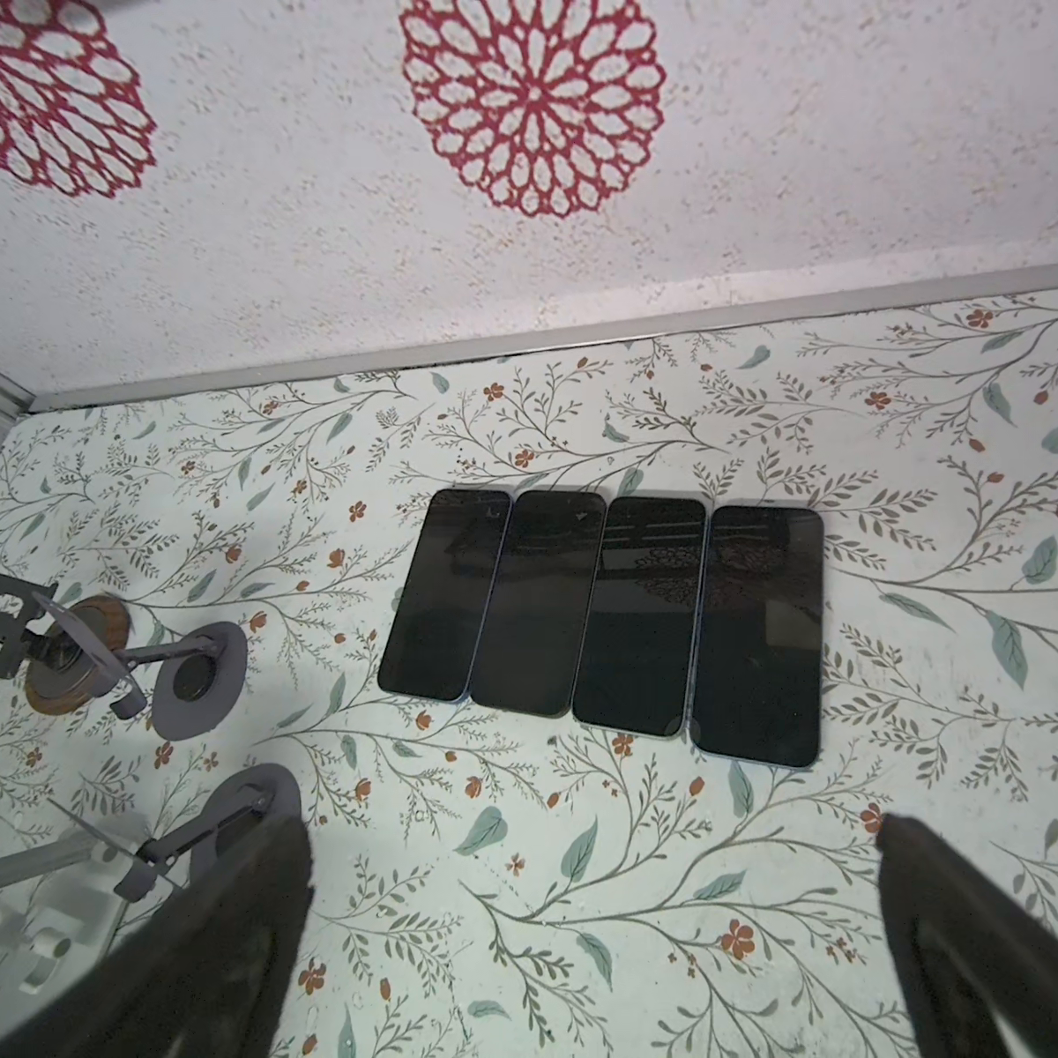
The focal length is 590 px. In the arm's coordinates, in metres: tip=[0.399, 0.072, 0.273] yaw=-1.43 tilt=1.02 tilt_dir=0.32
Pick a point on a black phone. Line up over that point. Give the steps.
Black phone: at (763, 578)
Where the gripper would land: (727, 872)
Gap right in the picture ≈ 0.039 m
Gap up in the picture ≈ 0.148 m
Picture right, in the arm's axes = (cos(yaw), sin(yaw)) = (cos(-1.43), sin(-1.43)) = (0.140, -0.990)
Picture up, in the arm's axes = (-sin(yaw), cos(yaw)) = (0.990, 0.140)
Move = gap right · picture right + gap up · picture up = 0.039 · (0.140, -0.990) + 0.148 · (0.990, 0.140) = (0.152, -0.018) m
New position = tip + move = (0.399, 0.072) + (0.152, -0.018) = (0.551, 0.054) m
Length of the move = √(0.152² + (-0.018)²) = 0.153 m
Already lined up (within 0.02 m)? 0.153 ≥ 0.02, so no
